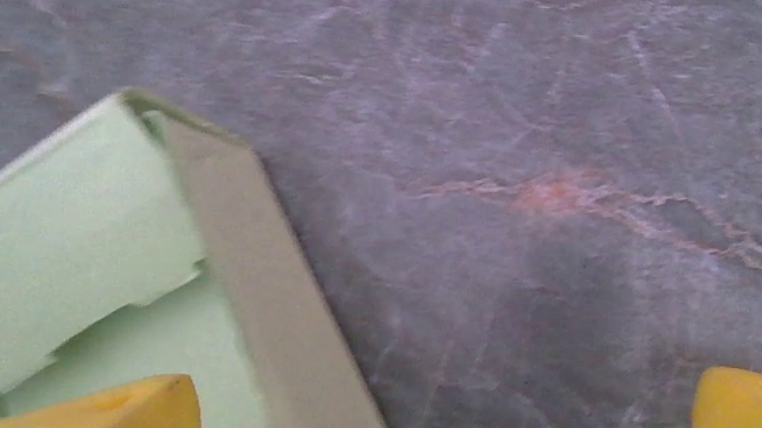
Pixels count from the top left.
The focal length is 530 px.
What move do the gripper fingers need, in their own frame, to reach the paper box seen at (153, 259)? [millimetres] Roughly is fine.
left: 68 mm, then up: 5 mm, then forward: 36 mm
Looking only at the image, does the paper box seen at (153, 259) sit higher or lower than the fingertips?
higher
